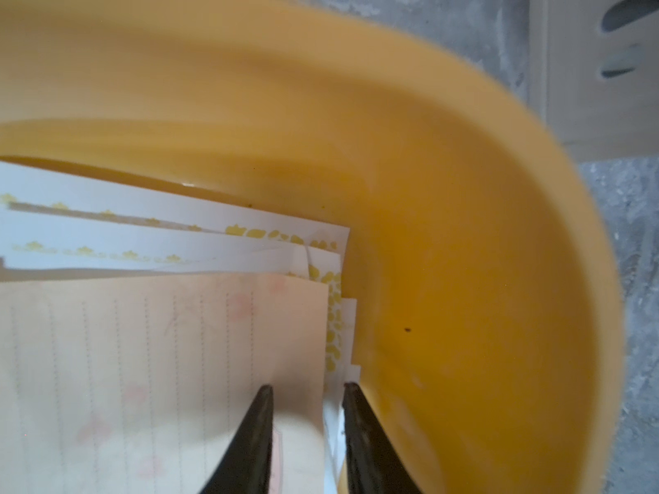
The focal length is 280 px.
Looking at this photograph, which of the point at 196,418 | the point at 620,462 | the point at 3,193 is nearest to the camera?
the point at 3,193

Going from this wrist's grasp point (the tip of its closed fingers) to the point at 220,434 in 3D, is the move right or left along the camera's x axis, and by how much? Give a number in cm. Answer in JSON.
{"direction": "left", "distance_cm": 3.0}

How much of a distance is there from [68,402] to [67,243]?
44mm

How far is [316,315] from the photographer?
8.8 cm

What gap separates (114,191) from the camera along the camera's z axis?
7.0 centimetres

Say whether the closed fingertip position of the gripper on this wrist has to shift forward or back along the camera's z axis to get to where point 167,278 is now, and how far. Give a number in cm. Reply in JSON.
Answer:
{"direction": "back", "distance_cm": 1.9}

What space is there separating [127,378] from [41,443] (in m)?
0.029

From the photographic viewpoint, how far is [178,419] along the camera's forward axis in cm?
8.3

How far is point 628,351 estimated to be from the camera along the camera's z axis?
0.145 meters

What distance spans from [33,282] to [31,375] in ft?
0.082

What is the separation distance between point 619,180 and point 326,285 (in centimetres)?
13.7

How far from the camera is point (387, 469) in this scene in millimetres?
62

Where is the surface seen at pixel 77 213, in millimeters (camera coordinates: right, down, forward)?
(-67, -8, 69)

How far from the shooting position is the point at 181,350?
8.1cm

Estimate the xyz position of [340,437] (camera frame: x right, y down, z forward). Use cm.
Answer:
(0.4, 6.4, 10.0)

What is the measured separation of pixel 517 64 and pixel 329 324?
0.371 ft

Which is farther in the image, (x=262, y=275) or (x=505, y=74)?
(x=505, y=74)

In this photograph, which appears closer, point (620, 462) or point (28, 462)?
point (28, 462)

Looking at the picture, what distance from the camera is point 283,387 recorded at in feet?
0.294

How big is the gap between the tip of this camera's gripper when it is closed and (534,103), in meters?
0.130

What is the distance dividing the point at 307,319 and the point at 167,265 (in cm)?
4.4

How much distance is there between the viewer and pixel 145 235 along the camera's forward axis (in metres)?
0.074

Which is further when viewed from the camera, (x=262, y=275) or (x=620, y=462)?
(x=620, y=462)

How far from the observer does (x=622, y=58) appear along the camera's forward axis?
0.277 feet

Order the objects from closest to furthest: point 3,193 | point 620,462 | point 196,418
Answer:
point 3,193, point 196,418, point 620,462

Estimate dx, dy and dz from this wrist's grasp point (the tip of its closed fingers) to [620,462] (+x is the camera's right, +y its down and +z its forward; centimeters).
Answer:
(15.8, 5.6, 6.2)

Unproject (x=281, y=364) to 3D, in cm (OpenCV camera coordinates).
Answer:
(-1.6, 3.5, 8.8)
